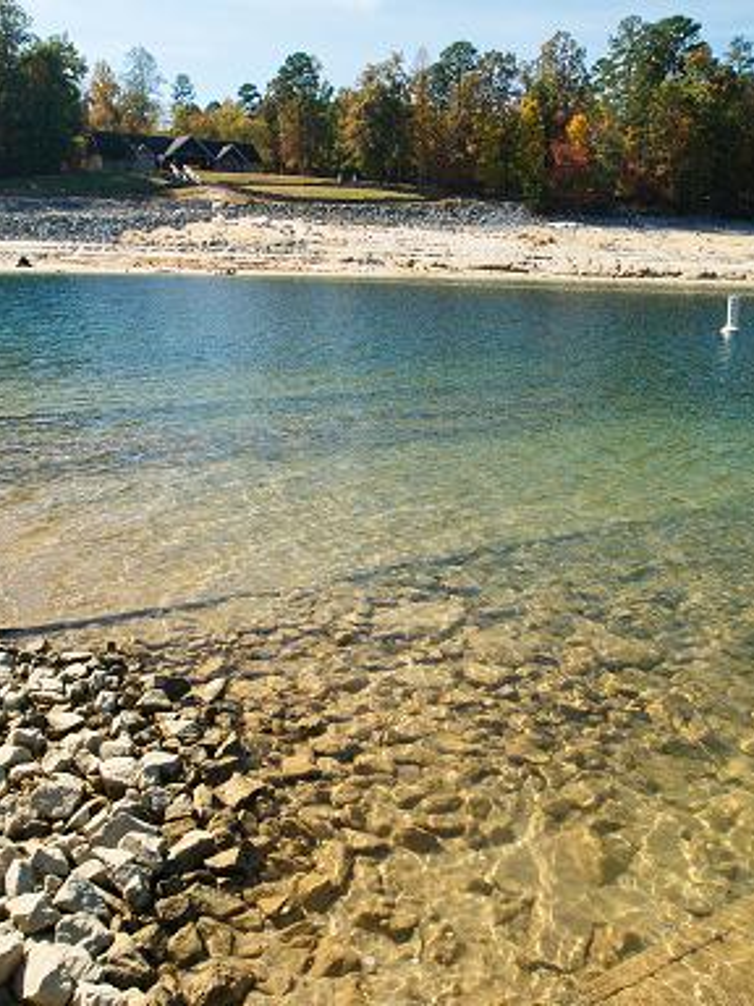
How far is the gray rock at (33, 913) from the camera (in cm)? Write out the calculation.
Edges: (8, 913), (59, 913)
Actual size ≈ 29.1 cm
Size in the image = 59 − 8 = 51 px
Focal length ≈ 940 px
Distance from the camera = focal length × actual size / size in the image = 940 × 29.1 / 51 = 536.4 cm
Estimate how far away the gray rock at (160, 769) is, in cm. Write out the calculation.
Edges: (140, 767), (181, 767)
Actual size ≈ 31.0 cm
Size in the image = 181 − 140 = 41 px
Distance from the camera = focal length × actual size / size in the image = 940 × 31.0 / 41 = 710.7 cm
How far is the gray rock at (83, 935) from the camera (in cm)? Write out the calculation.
Edges: (57, 922), (110, 944)
Actual size ≈ 33.1 cm
Size in the image = √((110 − 57)² + (944 − 922)²) = 57 px
Distance from the camera = focal length × actual size / size in the image = 940 × 33.1 / 57 = 545.9 cm
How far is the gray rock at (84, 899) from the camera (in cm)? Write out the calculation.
Edges: (53, 900), (106, 906)
Actual size ≈ 31.9 cm
Size in the image = √((106 − 53)² + (906 − 900)²) = 53 px
Distance from the camera = focal length × actual size / size in the image = 940 × 31.9 / 53 = 565.8 cm
